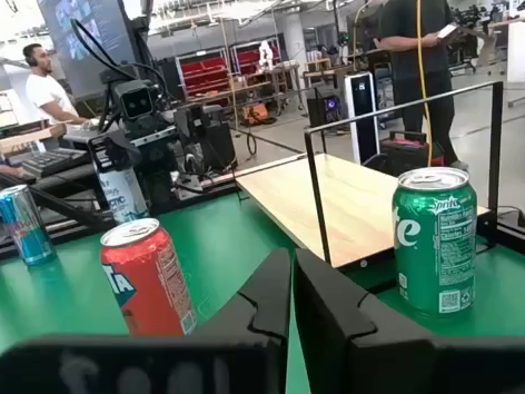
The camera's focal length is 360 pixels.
[INFO] nearer the camera, the Red Bull can at [20, 215] or the green Sprite can at [435, 195]: green Sprite can
[INFO] the green Sprite can at [435, 195] long side (cm): 12.9
